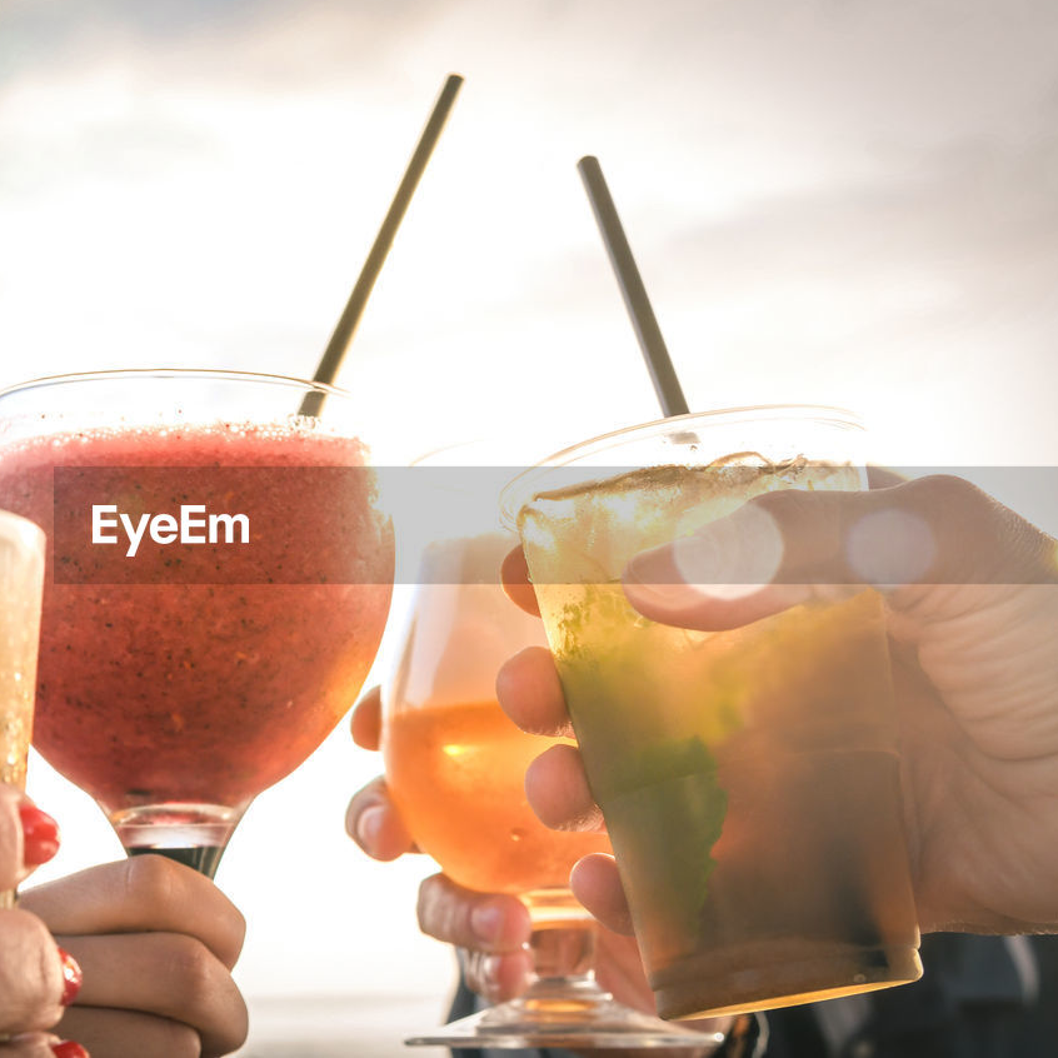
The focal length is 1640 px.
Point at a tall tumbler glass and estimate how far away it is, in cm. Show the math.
Pixel: (729, 719)
Opposite edges: (648, 425), (802, 997)
Size in the image = √((802 − 648)² + (997 − 425)²) = 592 px
Physical size ≈ 11.6 cm
Depth = focal length × physical size / size in the image = 1640 × 11.6 / 592 = 32.1 cm
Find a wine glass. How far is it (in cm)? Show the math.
Pixel: (488, 762)
Opposite edges: (420, 459), (555, 1046)
Size in the image = √((555 − 420)² + (1046 − 459)²) = 602 px
Physical size ≈ 16.6 cm
Depth = focal length × physical size / size in the image = 1640 × 16.6 / 602 = 45.2 cm
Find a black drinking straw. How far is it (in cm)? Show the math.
Pixel: (379, 246)
Opposite edges: (309, 417), (455, 76)
Size in the image = √((455 − 309)² + (417 − 76)²) = 371 px
Physical size ≈ 8.5 cm
Depth = focal length × physical size / size in the image = 1640 × 8.5 / 371 = 37.6 cm
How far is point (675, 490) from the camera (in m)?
0.321
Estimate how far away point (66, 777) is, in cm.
34.9
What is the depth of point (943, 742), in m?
0.418
